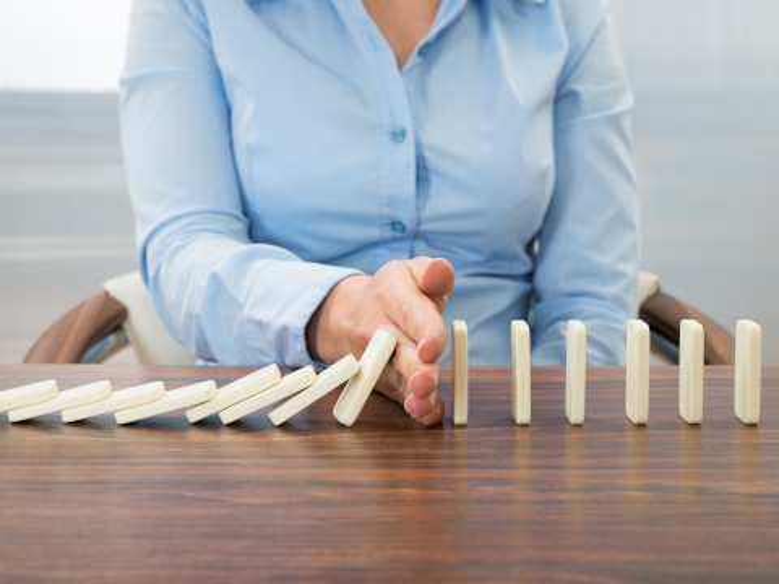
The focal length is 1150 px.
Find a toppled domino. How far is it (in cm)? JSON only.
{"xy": [64, 401], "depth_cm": 56.1}
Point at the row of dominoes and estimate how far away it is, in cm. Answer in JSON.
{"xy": [633, 372], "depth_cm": 55.4}
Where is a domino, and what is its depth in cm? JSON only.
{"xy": [636, 372], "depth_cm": 55.1}
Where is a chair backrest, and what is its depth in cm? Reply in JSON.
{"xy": [171, 351], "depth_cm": 106.4}
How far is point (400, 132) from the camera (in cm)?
85.3
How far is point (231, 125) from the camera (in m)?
0.88
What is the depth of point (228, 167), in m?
0.86
